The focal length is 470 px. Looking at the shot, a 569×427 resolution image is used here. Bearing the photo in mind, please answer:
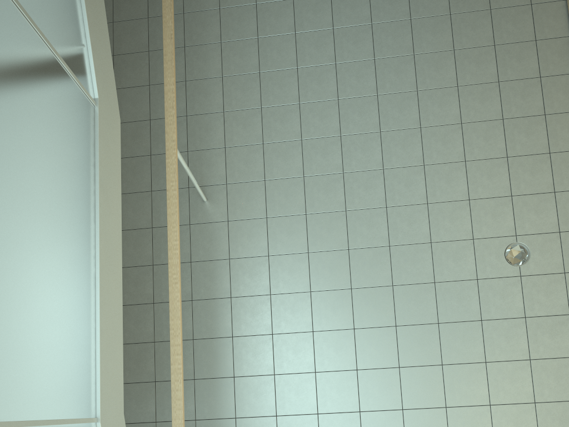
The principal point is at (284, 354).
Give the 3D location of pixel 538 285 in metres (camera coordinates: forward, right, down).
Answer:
(3.60, 1.94, -0.53)

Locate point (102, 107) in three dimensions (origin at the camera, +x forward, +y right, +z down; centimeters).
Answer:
(233, -90, -122)

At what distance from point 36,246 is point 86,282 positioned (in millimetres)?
370

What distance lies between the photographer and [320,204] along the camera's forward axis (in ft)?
12.6

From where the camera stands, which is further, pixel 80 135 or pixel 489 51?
pixel 489 51

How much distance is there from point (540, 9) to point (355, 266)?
2.60 metres

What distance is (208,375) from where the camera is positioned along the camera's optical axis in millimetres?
3768

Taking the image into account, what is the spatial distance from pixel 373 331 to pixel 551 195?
1739mm

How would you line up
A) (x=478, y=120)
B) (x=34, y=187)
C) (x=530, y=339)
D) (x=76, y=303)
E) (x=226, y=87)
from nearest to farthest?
(x=34, y=187), (x=76, y=303), (x=530, y=339), (x=478, y=120), (x=226, y=87)

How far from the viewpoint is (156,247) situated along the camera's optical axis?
3933 millimetres

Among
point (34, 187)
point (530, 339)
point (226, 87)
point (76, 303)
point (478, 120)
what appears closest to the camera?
point (34, 187)

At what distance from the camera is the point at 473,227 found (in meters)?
3.70

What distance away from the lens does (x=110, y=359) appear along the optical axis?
2252mm

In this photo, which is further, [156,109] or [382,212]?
[156,109]

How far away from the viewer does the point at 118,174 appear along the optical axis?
8.09 ft

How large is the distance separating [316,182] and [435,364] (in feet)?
5.75

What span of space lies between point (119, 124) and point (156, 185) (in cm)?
150

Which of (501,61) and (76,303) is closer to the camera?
(76,303)

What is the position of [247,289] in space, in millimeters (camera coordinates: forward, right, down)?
(3817, -299, -529)

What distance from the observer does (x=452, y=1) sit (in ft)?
12.9

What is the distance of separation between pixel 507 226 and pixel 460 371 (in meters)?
1.20

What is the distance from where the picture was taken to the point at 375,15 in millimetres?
3979

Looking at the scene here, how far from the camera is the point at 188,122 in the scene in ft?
13.2
